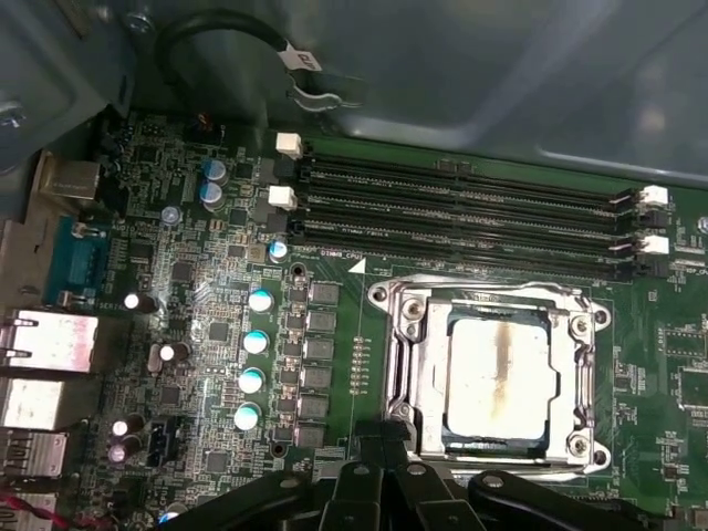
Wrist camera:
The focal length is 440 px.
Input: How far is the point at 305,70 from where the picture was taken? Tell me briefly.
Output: The point at 305,70 has a depth from the camera of 14.3 centimetres.
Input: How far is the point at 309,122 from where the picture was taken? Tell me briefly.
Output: The point at 309,122 has a depth from the camera of 17.4 centimetres.
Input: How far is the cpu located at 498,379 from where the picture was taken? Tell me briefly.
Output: The cpu located at 498,379 has a depth from the camera of 16.6 centimetres.
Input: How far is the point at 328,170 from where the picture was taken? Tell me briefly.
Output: The point at 328,170 has a depth from the camera of 17.4 centimetres.
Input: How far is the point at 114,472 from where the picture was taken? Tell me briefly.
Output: The point at 114,472 has a depth from the camera of 15.1 centimetres.
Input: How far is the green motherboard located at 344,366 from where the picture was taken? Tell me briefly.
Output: The green motherboard located at 344,366 has a depth from the camera of 16.7 centimetres.
